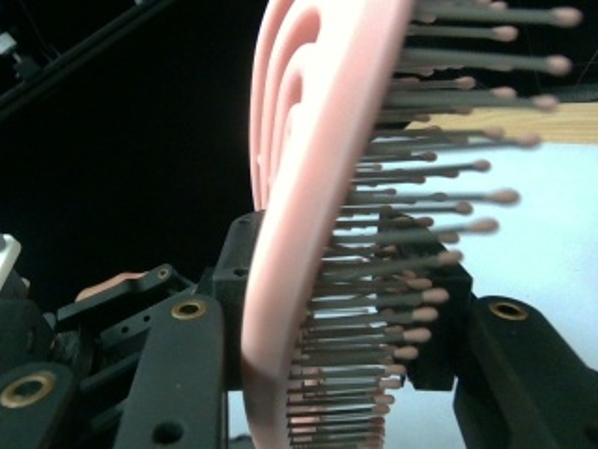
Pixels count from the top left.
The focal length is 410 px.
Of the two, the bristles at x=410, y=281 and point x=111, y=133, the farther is point x=111, y=133.
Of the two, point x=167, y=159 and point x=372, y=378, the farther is point x=167, y=159.
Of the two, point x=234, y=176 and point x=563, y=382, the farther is point x=234, y=176.
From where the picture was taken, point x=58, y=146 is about 38 inches away.
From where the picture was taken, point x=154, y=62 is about 40 inches away.
